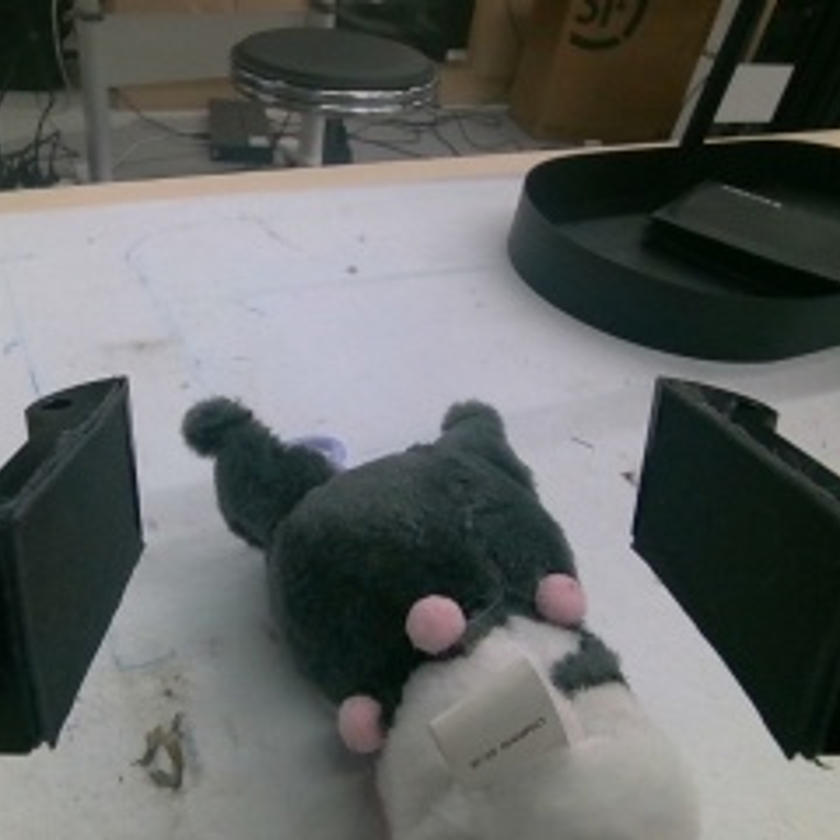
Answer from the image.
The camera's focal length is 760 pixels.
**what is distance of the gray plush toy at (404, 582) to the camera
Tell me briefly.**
Roughly 14.3 centimeters from the viewpoint.

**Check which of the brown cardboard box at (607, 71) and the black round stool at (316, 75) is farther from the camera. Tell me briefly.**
The more distant is the brown cardboard box.

